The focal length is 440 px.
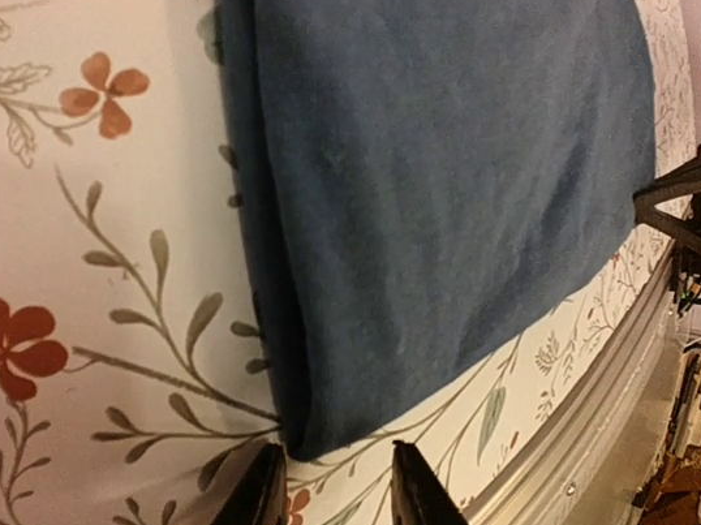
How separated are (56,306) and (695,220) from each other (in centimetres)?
33.9

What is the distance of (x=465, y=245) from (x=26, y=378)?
0.114 meters

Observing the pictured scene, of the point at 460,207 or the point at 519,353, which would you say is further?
the point at 519,353

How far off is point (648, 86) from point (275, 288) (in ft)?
1.005

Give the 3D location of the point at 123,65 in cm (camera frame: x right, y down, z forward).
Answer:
(-3.9, -3.3, 6.4)

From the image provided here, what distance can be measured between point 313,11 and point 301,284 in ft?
0.190

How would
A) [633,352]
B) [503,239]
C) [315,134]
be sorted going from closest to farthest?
[315,134] → [503,239] → [633,352]

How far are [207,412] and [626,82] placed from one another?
0.277 meters

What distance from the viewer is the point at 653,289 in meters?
0.344

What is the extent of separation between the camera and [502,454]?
0.176 metres

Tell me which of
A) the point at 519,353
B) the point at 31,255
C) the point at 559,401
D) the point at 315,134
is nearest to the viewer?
the point at 31,255

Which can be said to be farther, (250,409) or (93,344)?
(250,409)

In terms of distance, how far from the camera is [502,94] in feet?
0.433

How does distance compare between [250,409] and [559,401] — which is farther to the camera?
[559,401]

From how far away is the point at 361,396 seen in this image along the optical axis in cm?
10.7

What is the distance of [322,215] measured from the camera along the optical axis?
3.61 inches

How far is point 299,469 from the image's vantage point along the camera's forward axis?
10.2 centimetres

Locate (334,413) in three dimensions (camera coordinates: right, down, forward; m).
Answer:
(-0.004, 0.036, 0.101)

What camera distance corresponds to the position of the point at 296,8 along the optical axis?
0.080 metres

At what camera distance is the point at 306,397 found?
9.9cm

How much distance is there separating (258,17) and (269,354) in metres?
0.069

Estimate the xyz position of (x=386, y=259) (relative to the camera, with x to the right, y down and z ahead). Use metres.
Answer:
(0.008, -0.001, 0.105)

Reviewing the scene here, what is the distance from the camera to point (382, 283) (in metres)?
0.105
